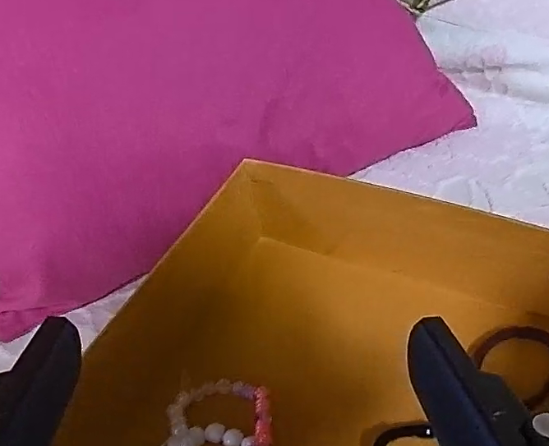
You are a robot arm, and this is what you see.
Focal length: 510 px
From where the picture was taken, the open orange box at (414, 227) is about 249 millimeters away.
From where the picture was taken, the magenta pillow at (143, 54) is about 257 millimeters away.
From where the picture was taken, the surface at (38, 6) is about 237 millimeters away.
